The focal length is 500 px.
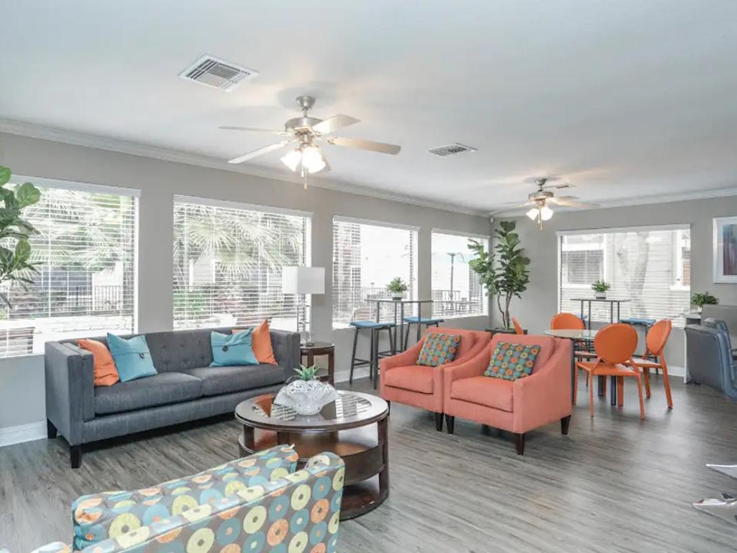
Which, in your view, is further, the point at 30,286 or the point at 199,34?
the point at 30,286

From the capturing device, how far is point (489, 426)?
14.4ft

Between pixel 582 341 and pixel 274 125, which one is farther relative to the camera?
pixel 582 341

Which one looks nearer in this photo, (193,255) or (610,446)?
(610,446)

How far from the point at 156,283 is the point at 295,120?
2.57m

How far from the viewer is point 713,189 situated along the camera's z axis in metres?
7.10

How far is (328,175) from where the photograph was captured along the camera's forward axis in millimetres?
6249

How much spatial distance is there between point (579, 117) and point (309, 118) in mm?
2158

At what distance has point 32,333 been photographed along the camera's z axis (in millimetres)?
4266

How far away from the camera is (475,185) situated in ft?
22.4

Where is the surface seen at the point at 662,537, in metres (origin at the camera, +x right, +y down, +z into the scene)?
(1.54, 1.37, 2.68)

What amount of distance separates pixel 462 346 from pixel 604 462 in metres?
1.58

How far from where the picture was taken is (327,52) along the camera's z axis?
283 cm

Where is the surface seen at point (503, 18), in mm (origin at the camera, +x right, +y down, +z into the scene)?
(656, -1259, 2473)

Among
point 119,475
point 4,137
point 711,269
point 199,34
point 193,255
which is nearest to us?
point 199,34

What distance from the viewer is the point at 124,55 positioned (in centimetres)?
285

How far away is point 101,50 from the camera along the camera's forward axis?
9.10 ft

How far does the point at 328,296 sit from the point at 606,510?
4.19 m

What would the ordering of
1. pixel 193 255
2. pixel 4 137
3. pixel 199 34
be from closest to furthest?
pixel 199 34
pixel 4 137
pixel 193 255

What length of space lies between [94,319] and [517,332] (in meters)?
4.81

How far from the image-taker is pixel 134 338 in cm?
441

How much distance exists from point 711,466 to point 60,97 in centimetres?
536

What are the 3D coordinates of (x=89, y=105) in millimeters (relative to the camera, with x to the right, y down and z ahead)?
(-2076, -1272, 3673)
